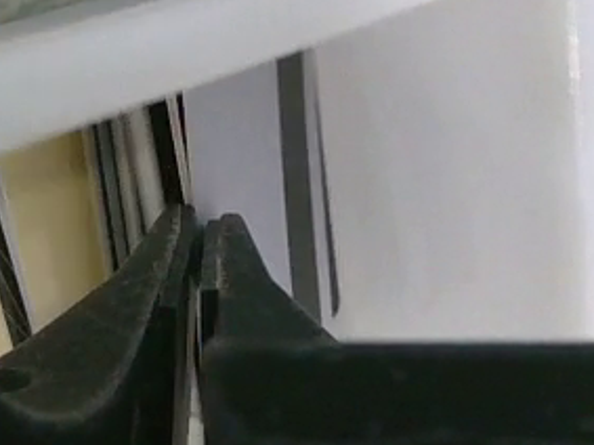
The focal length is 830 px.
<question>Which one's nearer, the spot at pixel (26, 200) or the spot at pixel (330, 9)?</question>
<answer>The spot at pixel (330, 9).</answer>
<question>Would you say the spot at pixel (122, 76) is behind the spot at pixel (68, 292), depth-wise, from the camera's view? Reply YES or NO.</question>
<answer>NO.</answer>
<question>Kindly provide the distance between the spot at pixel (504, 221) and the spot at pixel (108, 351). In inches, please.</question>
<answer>4.1 in.</answer>
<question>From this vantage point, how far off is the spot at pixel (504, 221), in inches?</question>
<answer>6.7 in.</answer>
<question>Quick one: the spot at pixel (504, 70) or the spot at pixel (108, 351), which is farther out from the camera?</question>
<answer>The spot at pixel (504, 70).</answer>
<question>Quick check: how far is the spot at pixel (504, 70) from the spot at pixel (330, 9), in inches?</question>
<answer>2.2 in.</answer>
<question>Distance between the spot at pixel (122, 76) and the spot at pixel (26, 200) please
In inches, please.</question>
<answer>3.3 in.</answer>
